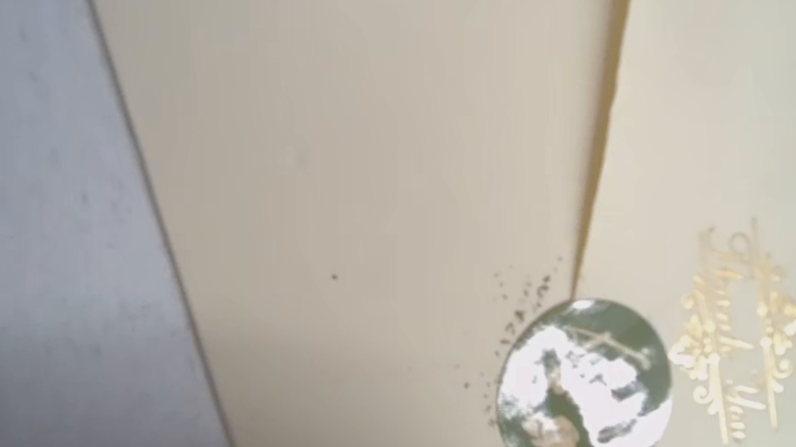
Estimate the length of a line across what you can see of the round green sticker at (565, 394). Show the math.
True size ≈ 3.0 cm
Endpoints: (497, 394), (669, 394)
Size in pixels = 669 − 497 = 172 px
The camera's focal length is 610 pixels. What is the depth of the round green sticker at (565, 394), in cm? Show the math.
Distance = focal length × true size ÷ size in pixels = 610 × 3.0 ÷ 172 = 10.6 cm
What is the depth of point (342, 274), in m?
0.10
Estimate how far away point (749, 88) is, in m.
0.10
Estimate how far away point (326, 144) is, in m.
0.09
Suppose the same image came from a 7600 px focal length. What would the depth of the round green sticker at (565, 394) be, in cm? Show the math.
Distance = focal length × true size ÷ size in pixels = 7600 × 3.0 ÷ 172 = 132.6 cm
